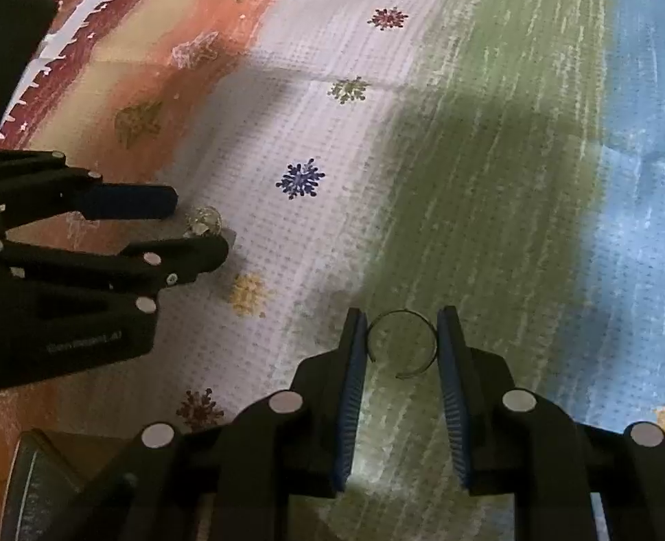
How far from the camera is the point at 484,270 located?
16.5 cm

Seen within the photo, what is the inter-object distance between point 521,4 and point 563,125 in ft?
0.320

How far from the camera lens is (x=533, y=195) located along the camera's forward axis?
167mm

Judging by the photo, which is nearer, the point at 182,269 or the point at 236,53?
the point at 182,269

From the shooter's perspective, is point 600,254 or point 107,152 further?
point 107,152

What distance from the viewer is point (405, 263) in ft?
0.572

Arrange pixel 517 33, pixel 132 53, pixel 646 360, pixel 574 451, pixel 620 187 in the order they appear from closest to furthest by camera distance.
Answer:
pixel 574 451 → pixel 646 360 → pixel 620 187 → pixel 517 33 → pixel 132 53

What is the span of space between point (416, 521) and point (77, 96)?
1.208 feet

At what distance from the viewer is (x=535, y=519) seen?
0.049m

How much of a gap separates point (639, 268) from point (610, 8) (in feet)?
0.569

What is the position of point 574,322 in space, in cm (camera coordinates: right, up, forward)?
(9.5, -2.3, 14.8)

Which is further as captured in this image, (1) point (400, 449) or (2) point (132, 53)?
(2) point (132, 53)

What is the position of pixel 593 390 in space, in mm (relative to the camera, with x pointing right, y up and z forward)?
(99, -50, 137)

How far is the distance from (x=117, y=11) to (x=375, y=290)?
378 millimetres

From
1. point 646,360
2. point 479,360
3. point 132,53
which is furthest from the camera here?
point 132,53

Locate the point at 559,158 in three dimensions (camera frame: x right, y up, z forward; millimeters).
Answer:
(103, 50, 168)

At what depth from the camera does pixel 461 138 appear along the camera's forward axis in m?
0.184

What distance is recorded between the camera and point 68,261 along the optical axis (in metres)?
0.120

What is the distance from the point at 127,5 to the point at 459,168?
363mm

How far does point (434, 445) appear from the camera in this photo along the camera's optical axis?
15.0cm

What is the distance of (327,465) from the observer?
73 mm

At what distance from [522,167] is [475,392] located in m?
0.128

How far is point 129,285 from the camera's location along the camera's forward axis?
13.5 cm
